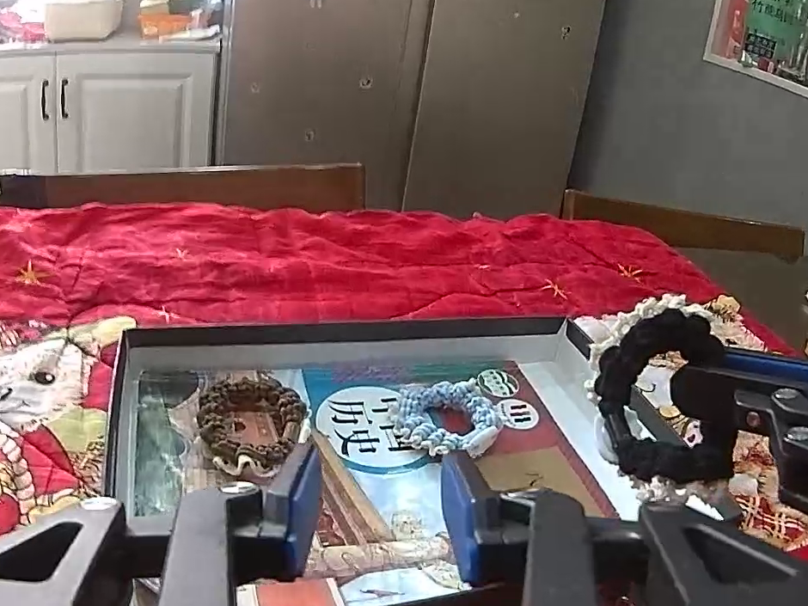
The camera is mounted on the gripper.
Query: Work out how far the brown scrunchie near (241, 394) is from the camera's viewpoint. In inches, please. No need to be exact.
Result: ~15 in
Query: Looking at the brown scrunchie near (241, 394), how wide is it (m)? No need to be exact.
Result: ~0.06 m
